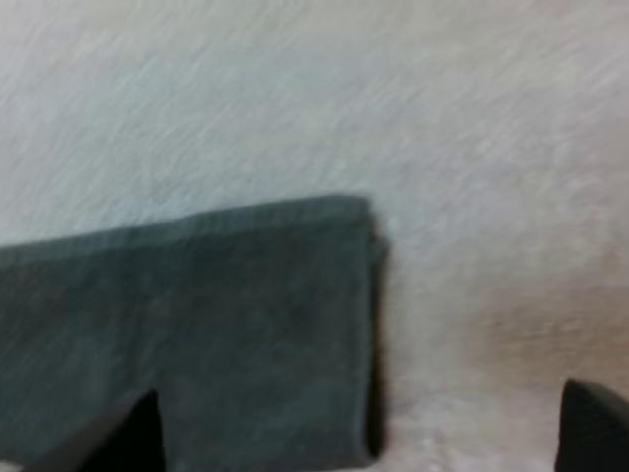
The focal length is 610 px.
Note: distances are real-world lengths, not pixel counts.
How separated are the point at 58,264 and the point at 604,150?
33.0cm

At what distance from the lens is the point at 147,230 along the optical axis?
0.384 meters

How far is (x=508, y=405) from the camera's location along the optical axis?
0.985 ft

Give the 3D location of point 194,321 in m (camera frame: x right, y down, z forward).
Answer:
(-0.070, 0.050, 0.360)

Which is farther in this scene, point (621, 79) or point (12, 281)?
point (12, 281)

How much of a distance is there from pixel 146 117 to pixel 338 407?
225mm

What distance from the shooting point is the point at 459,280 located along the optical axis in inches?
12.65

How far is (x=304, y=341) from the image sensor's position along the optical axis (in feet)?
1.099

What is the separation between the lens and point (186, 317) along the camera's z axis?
1.188ft

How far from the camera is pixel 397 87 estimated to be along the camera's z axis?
0.355 meters

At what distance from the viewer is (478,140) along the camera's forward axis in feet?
1.097

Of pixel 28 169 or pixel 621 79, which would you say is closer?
pixel 621 79

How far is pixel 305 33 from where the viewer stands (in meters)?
0.382

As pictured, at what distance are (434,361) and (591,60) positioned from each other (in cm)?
17.9

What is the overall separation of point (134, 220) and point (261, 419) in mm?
151

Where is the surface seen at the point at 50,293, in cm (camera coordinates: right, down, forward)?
(-16.9, 3.7, 39.8)

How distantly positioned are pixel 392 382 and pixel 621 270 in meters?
0.126

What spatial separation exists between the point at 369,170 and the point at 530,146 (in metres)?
0.087

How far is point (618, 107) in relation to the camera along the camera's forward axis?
31.6 centimetres

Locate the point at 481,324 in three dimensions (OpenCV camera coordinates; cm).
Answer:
(8.5, 4.5, 31.3)
